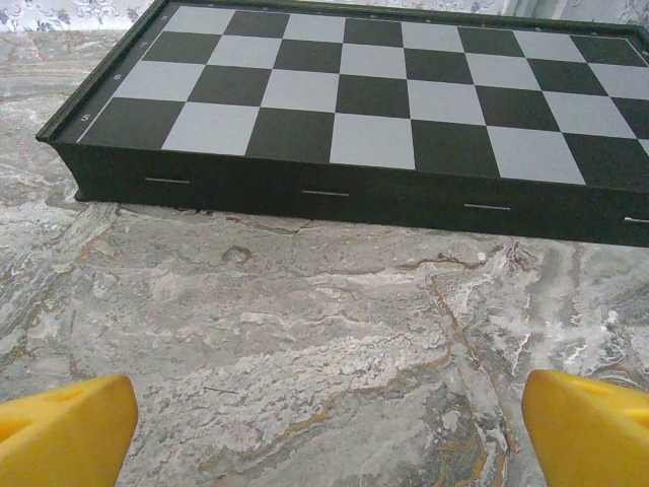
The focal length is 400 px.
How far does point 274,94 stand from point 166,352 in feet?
0.47

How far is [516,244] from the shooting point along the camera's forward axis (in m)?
0.21

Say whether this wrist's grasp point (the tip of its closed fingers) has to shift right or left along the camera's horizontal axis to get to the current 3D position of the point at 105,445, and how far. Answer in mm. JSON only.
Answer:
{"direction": "left", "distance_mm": 47}

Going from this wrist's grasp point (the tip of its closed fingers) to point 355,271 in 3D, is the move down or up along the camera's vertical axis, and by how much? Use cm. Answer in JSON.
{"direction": "up", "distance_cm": 2.2}

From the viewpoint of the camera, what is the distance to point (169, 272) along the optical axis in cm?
18.9

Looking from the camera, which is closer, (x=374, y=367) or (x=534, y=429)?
(x=534, y=429)

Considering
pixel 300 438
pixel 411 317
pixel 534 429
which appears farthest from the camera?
pixel 411 317

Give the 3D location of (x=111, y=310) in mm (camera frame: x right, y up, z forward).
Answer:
(-96, -30, 175)

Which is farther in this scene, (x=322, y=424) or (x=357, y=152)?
(x=357, y=152)

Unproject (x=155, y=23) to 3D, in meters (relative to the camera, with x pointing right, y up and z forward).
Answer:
(-0.115, 0.149, 0.265)

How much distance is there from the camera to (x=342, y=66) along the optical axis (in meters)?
0.24

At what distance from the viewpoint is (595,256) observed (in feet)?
0.67

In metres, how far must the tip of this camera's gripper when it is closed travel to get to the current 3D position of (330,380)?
0.07

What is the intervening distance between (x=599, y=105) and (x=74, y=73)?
1.178 feet

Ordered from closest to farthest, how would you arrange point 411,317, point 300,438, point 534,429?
1. point 534,429
2. point 300,438
3. point 411,317

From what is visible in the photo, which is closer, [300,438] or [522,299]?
[300,438]

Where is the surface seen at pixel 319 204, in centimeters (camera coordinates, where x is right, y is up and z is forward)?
(-0.3, 2.0, 20.3)

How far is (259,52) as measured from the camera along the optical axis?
0.804 feet

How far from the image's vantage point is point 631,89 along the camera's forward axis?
0.23 meters

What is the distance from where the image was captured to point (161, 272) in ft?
0.62

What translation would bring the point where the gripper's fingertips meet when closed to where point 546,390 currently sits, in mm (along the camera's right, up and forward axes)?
(46, 4, -9)

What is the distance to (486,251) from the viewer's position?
204 mm

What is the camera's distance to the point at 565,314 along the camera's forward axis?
0.597ft

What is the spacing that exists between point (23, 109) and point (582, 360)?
1.185 feet

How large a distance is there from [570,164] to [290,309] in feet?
0.49

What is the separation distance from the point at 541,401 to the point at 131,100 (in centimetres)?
22.3
